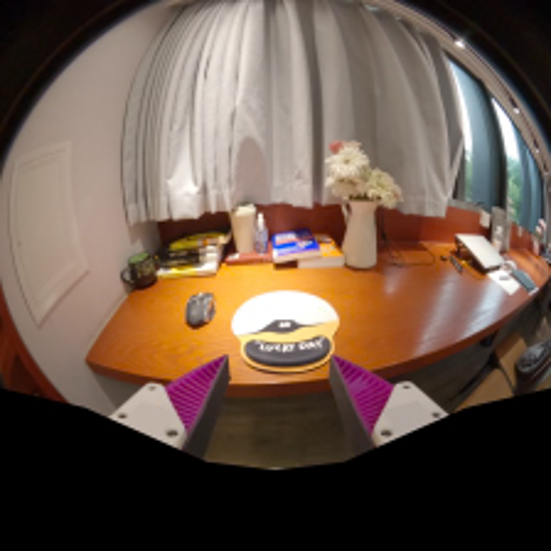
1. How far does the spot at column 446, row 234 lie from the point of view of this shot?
around 33.4 inches
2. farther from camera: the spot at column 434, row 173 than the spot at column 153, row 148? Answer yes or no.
yes
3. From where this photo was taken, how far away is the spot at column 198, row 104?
around 17.3 inches
